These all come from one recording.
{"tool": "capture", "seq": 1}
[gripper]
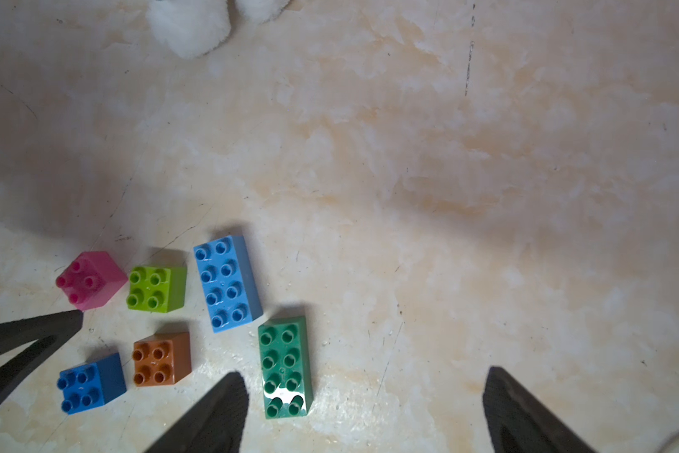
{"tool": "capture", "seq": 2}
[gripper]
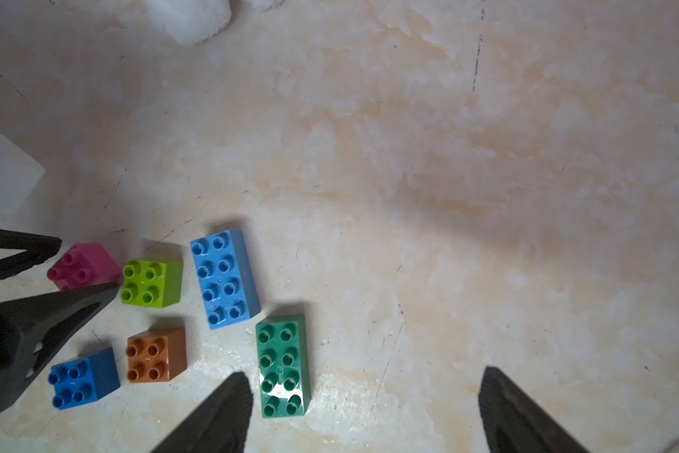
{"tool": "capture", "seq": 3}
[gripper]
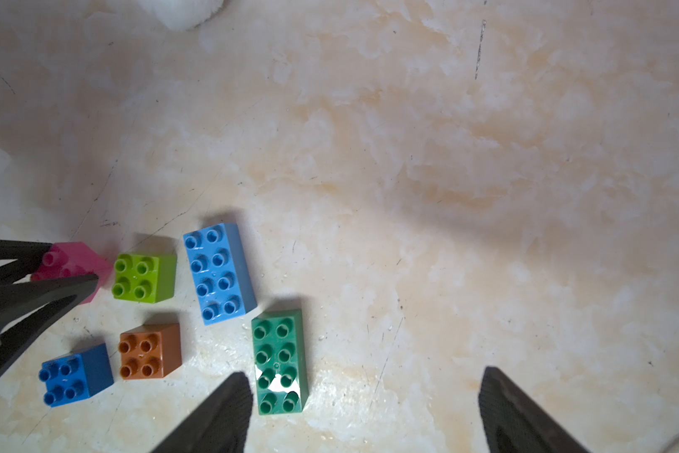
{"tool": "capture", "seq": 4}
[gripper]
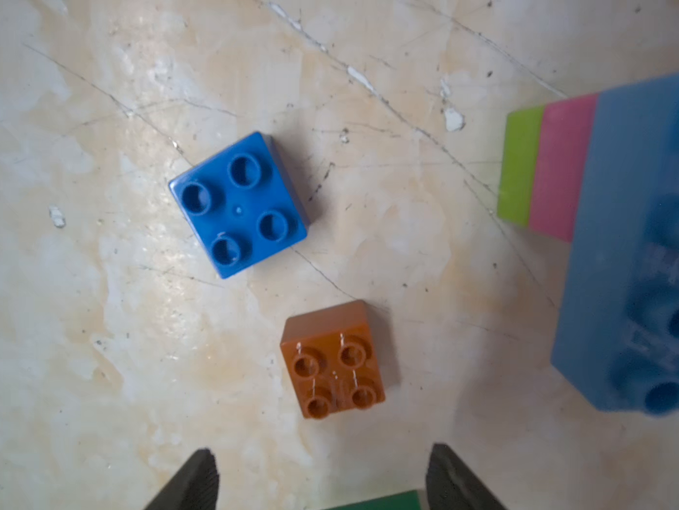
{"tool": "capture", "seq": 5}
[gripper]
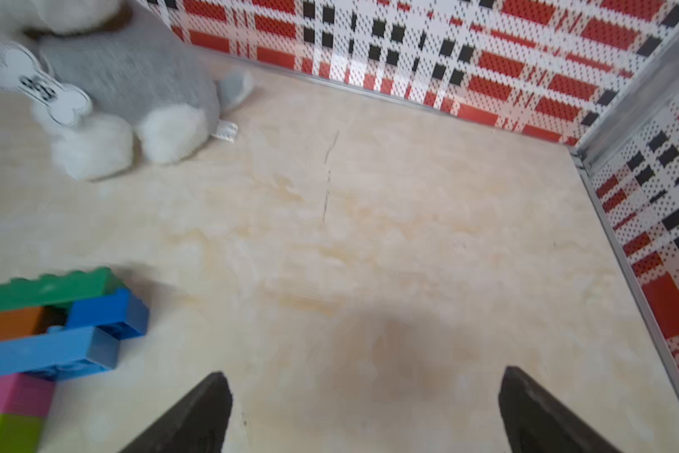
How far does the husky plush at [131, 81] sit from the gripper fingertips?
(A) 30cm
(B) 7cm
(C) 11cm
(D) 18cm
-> A
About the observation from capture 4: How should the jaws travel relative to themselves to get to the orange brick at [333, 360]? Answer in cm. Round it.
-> right: 1cm, up: 1cm, forward: 3cm
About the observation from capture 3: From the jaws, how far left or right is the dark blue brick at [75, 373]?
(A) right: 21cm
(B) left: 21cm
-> B
